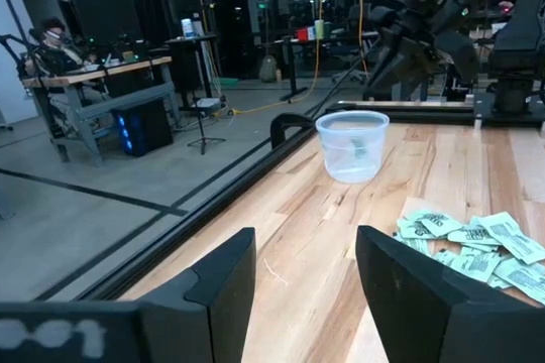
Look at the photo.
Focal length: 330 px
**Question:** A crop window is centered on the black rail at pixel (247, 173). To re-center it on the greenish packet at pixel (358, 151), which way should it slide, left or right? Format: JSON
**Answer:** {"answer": "right"}

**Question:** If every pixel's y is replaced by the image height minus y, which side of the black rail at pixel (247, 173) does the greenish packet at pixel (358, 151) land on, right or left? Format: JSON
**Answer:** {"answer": "right"}

